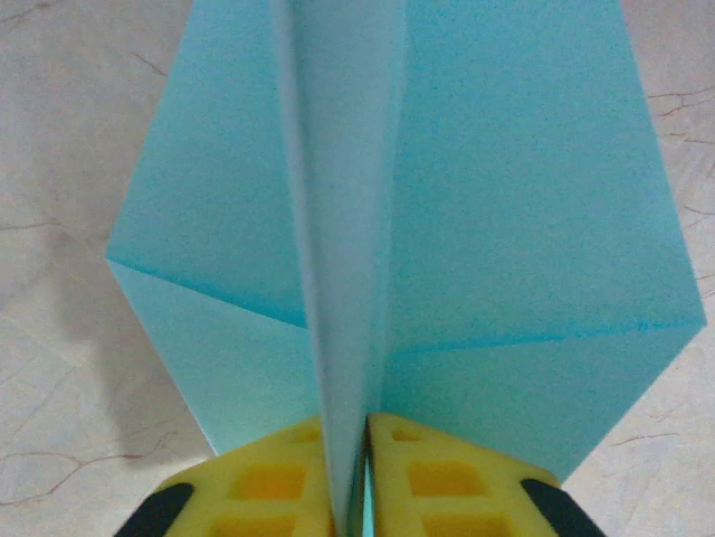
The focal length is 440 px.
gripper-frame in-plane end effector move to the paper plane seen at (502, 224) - Right: 1.2 in, up: 1.7 in.
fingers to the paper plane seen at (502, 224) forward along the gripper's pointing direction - 0.6 in.
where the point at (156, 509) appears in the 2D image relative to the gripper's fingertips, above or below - Below.
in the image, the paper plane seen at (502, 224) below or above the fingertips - Above.
